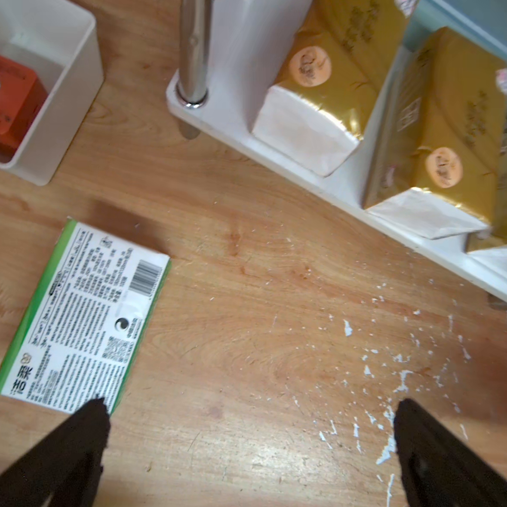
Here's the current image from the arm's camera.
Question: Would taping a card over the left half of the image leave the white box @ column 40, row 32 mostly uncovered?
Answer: no

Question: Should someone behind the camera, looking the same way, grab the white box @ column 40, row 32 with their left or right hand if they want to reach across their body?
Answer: right

